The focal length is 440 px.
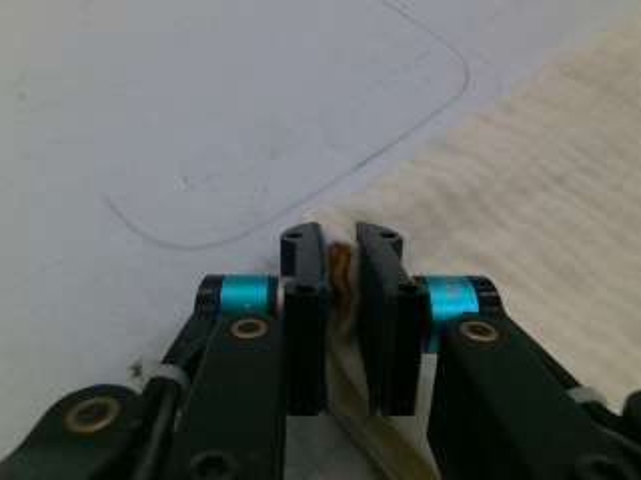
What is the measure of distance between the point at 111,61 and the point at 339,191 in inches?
4.07

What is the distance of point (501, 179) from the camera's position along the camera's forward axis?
143mm

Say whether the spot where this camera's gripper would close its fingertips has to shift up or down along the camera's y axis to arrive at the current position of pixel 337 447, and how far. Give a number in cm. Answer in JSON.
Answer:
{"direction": "down", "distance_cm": 3.8}

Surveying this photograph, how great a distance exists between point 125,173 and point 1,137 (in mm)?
46

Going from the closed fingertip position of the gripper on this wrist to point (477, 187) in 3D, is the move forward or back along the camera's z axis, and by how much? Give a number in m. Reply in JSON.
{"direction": "forward", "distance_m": 0.026}

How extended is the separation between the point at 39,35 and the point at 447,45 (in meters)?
0.16

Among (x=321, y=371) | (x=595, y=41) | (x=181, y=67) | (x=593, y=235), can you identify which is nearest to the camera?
(x=321, y=371)

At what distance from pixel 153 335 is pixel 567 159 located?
0.14 metres

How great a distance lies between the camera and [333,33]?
0.18 metres

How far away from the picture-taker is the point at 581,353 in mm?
105

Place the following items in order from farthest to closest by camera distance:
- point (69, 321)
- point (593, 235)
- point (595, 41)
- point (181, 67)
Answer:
point (595, 41)
point (181, 67)
point (593, 235)
point (69, 321)

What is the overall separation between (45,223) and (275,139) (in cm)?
7.4

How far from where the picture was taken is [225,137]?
0.469 ft

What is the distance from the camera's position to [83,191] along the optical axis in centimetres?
12.7

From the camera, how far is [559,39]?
0.619 feet

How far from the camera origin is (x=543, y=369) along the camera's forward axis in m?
0.06

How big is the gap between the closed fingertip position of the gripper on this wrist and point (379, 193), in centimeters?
2.5

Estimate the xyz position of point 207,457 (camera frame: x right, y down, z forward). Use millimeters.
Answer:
(-12, 23, 46)

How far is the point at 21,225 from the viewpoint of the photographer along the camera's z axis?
119mm

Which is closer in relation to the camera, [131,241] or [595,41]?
[131,241]

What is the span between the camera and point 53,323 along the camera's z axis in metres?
0.10

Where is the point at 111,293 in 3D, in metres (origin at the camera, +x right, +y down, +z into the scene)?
(-0.055, 0.014, 0.110)

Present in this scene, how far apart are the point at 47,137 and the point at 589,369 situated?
0.17 meters

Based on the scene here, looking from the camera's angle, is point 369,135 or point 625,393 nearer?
point 625,393

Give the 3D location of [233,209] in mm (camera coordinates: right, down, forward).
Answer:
(-26, -9, 128)

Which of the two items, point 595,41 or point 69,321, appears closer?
point 69,321

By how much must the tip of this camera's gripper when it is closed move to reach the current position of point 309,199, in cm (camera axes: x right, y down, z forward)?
(-0.6, -2.0, 1.8)
